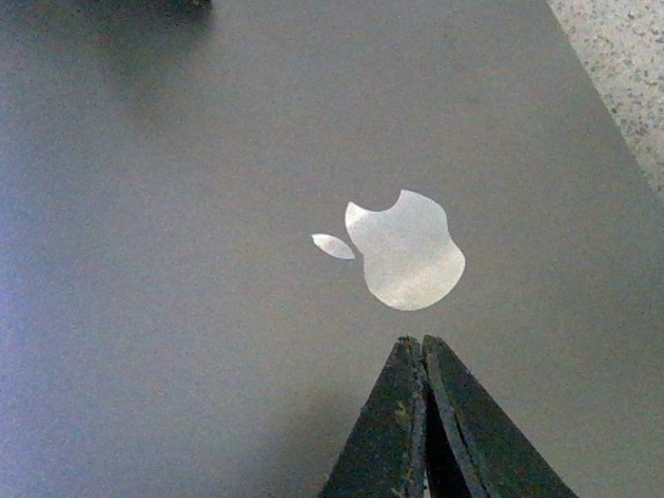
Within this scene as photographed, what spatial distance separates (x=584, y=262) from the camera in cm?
17.6

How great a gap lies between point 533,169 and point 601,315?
0.05m

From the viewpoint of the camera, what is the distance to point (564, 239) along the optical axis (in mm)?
178

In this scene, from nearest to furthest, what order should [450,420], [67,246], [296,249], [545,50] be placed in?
[450,420] → [67,246] → [296,249] → [545,50]

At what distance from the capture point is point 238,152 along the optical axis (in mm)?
163

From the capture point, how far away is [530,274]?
6.75 inches

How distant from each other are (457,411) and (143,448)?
0.07 meters

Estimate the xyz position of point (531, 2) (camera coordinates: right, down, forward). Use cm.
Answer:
(7.9, -9.8, 21.7)

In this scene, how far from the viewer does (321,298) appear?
0.15 meters

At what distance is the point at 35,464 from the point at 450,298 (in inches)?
4.26

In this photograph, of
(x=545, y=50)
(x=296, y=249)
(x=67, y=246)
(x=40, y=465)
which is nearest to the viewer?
(x=40, y=465)

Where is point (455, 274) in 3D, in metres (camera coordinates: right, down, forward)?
(0.037, 0.007, 0.168)

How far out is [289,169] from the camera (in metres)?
0.17

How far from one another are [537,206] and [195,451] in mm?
126

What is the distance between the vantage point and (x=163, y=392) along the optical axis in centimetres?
12.2

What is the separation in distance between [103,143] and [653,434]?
0.552ft

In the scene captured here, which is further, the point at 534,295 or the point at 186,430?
the point at 534,295

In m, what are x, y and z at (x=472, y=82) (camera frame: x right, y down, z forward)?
(0.050, -0.059, 0.199)

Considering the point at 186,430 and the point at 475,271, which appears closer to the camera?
the point at 186,430

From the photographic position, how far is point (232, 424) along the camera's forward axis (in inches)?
4.89

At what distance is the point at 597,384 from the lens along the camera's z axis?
0.526ft

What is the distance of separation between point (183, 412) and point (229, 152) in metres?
0.07

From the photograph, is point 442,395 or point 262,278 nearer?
point 442,395
